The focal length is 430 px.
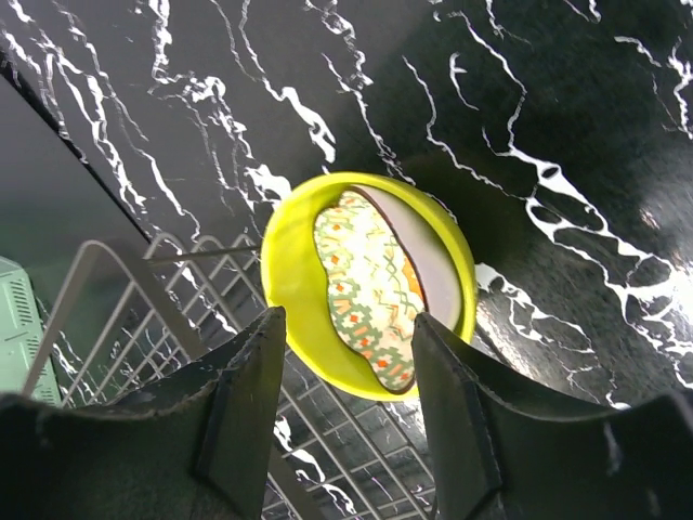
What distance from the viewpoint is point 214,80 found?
276 mm

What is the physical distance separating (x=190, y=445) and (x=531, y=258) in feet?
0.608

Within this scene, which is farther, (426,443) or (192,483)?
(426,443)

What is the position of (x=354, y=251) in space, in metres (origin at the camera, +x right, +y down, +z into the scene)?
(0.002, -0.007, 0.219)

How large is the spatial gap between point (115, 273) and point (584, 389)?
1.323ft

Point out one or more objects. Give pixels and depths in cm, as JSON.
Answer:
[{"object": "yellow bowl", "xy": [305, 307], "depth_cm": 23.5}]

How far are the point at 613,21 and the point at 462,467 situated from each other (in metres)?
0.178

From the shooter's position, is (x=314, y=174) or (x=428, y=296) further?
(x=314, y=174)

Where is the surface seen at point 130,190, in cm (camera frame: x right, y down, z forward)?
(-18.7, -6.3, 35.8)

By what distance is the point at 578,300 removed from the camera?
0.203 meters

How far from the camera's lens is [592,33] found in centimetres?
16.9

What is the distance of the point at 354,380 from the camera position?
0.220 metres

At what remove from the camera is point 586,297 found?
0.658ft

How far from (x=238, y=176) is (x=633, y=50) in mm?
227

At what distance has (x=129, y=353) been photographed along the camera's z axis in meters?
0.446

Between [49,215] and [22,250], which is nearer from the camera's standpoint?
[49,215]

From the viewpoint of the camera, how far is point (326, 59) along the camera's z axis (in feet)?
0.760

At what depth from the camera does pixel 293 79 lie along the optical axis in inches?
9.68
